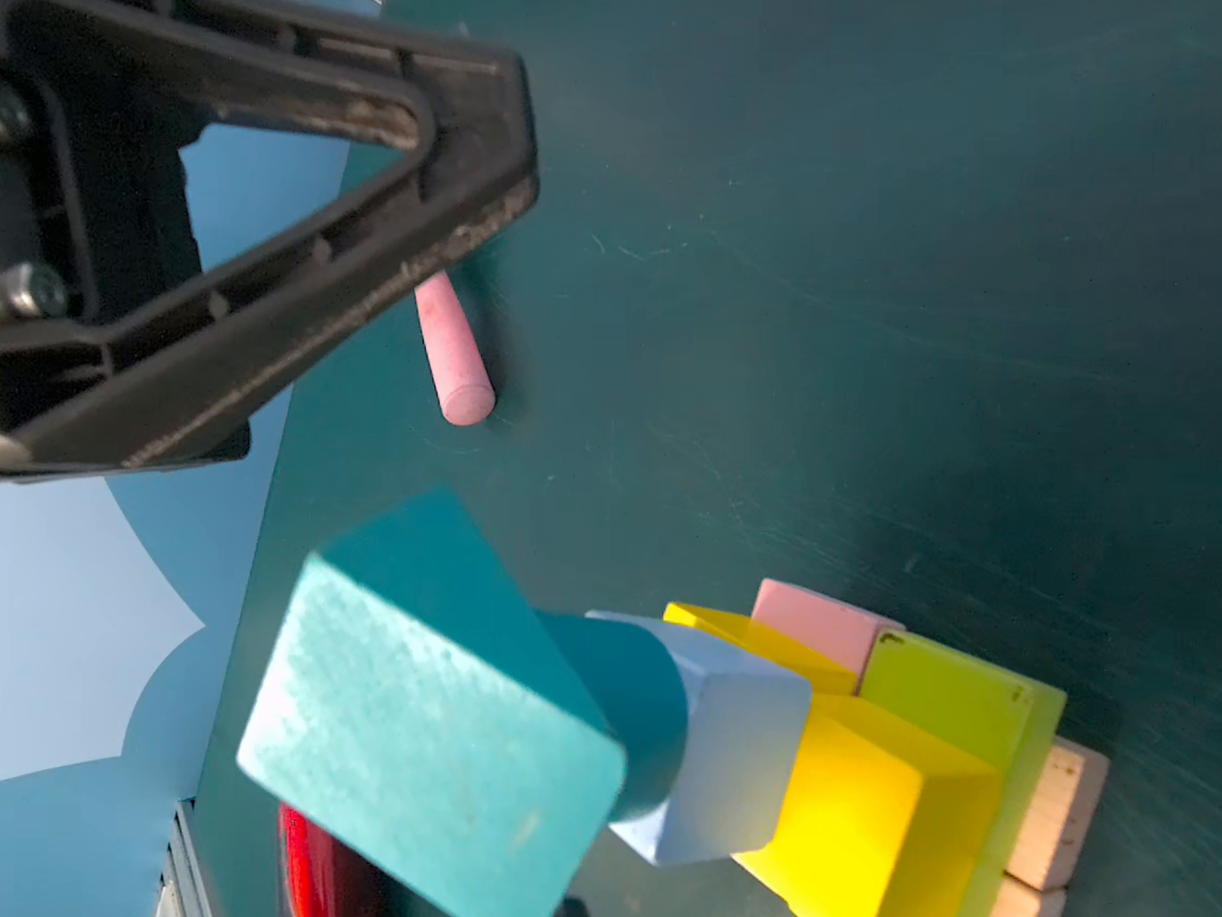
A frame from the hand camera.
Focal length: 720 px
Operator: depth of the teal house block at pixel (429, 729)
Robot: 7.9 cm.
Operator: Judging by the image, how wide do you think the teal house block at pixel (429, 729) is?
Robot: 4.2 cm.
